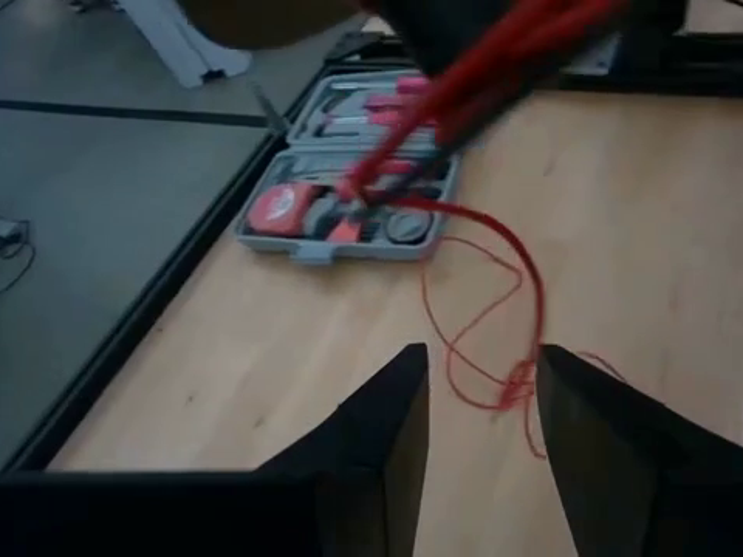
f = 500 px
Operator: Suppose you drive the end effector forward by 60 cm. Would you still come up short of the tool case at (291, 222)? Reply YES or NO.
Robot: NO
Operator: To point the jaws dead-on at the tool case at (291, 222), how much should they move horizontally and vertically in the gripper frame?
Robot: left: 14.5 cm, then down: 4.8 cm
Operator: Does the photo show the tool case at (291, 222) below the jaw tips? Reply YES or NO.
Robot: NO
